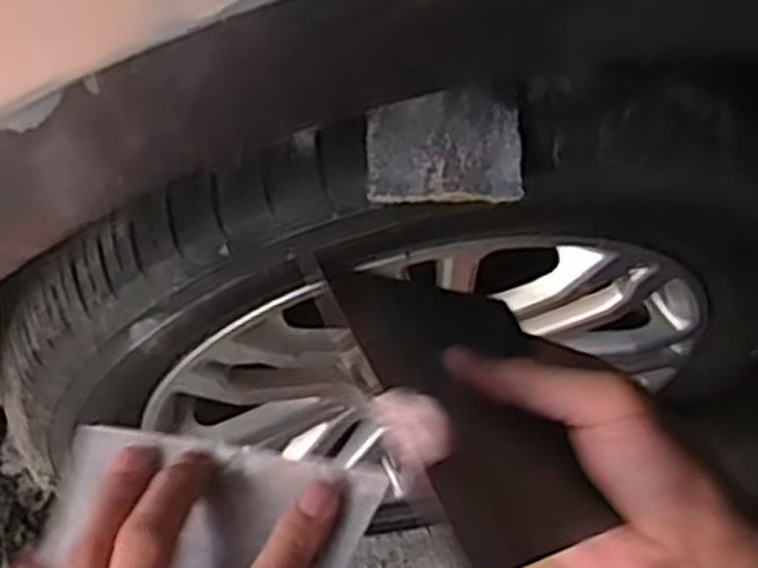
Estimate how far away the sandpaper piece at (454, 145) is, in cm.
43.9
